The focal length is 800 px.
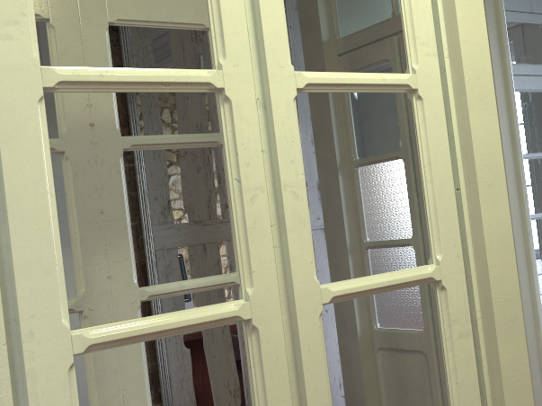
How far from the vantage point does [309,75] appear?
163cm

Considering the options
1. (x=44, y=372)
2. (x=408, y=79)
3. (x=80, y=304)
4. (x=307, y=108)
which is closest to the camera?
(x=44, y=372)

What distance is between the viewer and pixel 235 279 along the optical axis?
2470 millimetres

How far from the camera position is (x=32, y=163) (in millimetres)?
1306

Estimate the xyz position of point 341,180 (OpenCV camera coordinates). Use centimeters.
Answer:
(37, -12, 413)

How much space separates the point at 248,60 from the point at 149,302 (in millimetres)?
2589

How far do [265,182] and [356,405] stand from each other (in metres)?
2.86

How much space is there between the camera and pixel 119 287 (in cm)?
227

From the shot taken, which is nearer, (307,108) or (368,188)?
(368,188)

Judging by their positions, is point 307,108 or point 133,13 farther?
point 307,108

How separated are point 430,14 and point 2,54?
0.98 meters

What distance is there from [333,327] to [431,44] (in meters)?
2.94

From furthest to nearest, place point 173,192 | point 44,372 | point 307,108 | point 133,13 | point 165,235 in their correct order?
point 173,192
point 307,108
point 165,235
point 133,13
point 44,372

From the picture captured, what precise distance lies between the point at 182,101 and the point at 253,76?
263 cm

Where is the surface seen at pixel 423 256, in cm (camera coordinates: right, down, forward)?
(73, 26, 378)

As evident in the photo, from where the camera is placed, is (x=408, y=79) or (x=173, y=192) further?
(x=173, y=192)

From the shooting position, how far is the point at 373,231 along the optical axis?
4.08 meters

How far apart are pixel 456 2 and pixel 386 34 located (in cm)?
206

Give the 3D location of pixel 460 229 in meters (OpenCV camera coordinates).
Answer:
(0.45, 0.06, 1.84)

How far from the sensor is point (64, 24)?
2.25 metres

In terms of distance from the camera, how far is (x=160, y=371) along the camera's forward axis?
3935 millimetres

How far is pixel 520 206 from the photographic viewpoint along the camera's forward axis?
10.6 feet

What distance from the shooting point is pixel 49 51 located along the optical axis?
88.2 inches
